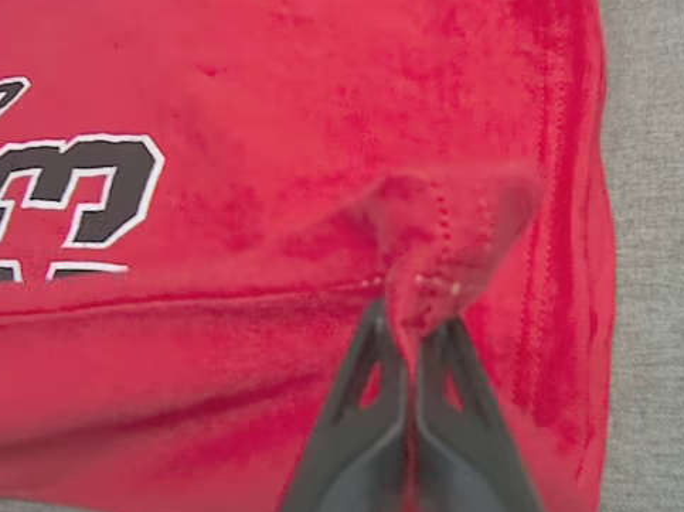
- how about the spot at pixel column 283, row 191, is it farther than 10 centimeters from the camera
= yep
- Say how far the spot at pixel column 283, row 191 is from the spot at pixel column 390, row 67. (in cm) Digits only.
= 5.2
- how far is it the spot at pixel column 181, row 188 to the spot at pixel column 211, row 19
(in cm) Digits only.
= 7.4
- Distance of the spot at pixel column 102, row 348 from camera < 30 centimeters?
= yep
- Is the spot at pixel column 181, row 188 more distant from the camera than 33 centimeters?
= nope
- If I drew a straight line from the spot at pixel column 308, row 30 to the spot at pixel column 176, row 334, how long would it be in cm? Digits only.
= 12.1
